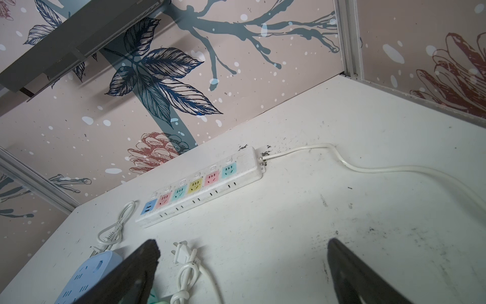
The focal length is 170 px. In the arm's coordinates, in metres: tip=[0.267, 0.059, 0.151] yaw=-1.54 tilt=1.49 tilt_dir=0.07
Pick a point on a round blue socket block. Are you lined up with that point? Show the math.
Round blue socket block: at (100, 264)
Spot straight below the gripper: below the image
Error right in the image: about -0.350 m
Error up in the image: about 0.114 m
Image right, in the arm's axes = (cos(yaw), sin(yaw)) = (cos(-1.54), sin(-1.54)) = (0.031, -1.000)
Image up, in the arm's axes = (-sin(yaw), cos(yaw)) = (1.000, 0.031)
Move = error right * image right + error up * image up = -0.350 * (0.031, -1.000) + 0.114 * (1.000, 0.031) = (0.103, 0.354) m
Target = tip + move = (0.267, 0.059) + (0.103, 0.354) = (0.370, 0.413) m
Length of the move = sqrt(0.103^2 + 0.354^2) = 0.369 m
Lined up (within 0.02 m)? 0.369 >= 0.02, so no
